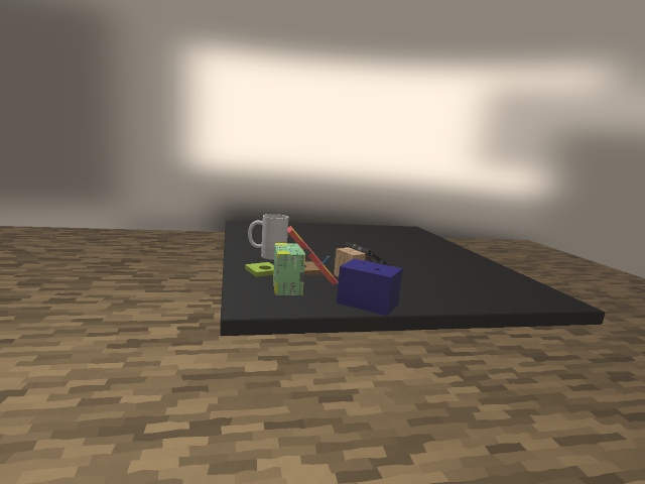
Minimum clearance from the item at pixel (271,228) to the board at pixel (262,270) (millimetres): 61
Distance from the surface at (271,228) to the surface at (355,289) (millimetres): 350
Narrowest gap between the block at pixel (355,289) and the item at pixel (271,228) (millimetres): 273
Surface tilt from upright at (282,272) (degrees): 0
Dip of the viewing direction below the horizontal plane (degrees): 13
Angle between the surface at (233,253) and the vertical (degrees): 90
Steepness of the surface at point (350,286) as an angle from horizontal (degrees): 90
